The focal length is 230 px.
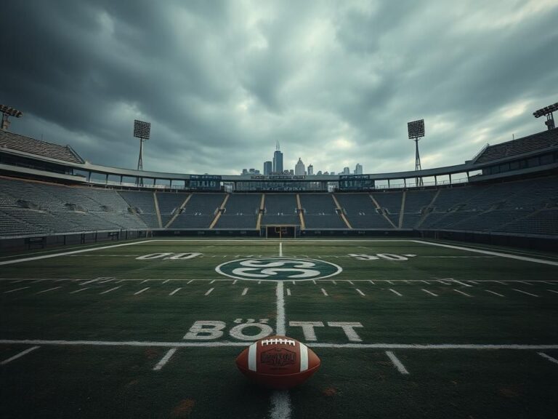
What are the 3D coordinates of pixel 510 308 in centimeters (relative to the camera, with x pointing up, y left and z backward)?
(-388, -905, -919)

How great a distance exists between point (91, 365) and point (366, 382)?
21.2ft

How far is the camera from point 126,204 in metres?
48.2

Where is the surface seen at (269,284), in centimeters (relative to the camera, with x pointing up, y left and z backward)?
(-407, 54, -1284)

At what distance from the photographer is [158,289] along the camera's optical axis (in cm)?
1181

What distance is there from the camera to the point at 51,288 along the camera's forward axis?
464 inches

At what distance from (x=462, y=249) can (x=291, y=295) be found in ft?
83.0

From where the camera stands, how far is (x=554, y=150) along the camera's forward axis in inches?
1379

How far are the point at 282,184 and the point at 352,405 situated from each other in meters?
57.0

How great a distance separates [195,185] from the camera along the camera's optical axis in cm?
5631

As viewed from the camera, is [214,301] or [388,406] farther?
[214,301]

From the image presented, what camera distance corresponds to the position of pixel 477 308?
30.1ft

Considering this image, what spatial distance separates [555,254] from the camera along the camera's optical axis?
2267cm

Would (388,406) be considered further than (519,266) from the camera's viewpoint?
No

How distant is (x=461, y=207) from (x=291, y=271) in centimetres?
4257

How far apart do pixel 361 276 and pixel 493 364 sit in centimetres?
899

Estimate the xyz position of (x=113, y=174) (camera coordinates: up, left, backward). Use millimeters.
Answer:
(7600, 35648, -50656)

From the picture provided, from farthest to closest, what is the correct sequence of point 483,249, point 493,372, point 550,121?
point 550,121 → point 483,249 → point 493,372

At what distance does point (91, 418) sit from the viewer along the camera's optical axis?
13.4 feet

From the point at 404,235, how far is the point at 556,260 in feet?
81.3

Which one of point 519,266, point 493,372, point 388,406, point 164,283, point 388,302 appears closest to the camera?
point 388,406

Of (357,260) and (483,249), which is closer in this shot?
(357,260)

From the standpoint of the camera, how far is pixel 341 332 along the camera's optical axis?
733cm
